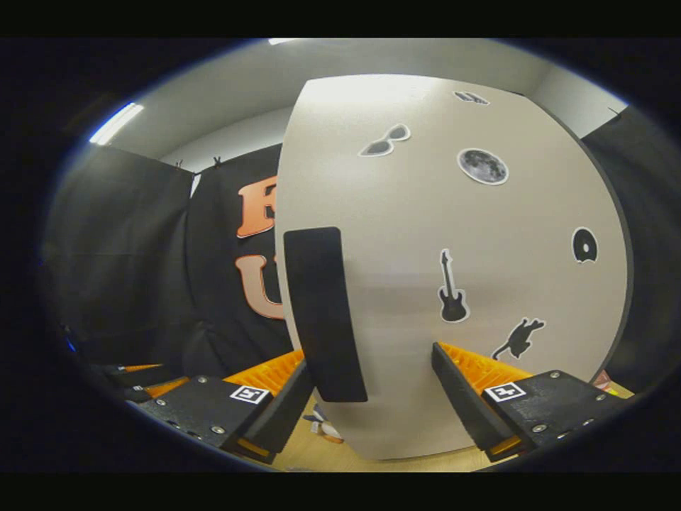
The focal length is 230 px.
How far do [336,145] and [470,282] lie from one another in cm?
16.4

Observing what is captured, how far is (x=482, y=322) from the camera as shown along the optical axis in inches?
5.47

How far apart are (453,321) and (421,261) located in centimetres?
5.6

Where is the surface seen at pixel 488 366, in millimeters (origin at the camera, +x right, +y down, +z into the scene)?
(74, 66, 85)

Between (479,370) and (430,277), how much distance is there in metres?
0.081

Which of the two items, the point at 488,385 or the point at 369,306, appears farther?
the point at 369,306

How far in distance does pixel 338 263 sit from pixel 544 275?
173mm

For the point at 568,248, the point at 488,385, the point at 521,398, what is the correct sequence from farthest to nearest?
the point at 568,248
the point at 488,385
the point at 521,398

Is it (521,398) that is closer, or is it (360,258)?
(521,398)

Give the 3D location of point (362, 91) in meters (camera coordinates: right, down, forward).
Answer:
(0.014, -0.198, 0.179)

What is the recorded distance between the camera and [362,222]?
0.519 ft

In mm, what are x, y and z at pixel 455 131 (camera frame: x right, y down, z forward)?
(98, -130, 157)

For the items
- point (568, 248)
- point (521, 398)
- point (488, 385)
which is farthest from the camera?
point (568, 248)

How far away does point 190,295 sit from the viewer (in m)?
0.708

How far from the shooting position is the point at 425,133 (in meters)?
0.161

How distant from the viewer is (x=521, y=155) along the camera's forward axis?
14.4cm

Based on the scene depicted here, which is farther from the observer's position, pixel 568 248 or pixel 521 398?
pixel 568 248

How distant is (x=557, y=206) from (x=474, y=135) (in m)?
0.113

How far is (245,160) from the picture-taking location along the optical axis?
817mm

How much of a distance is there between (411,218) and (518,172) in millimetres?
121

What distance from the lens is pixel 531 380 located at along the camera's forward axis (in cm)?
5.2

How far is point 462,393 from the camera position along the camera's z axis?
7.4 centimetres

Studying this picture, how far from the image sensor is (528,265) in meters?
0.136
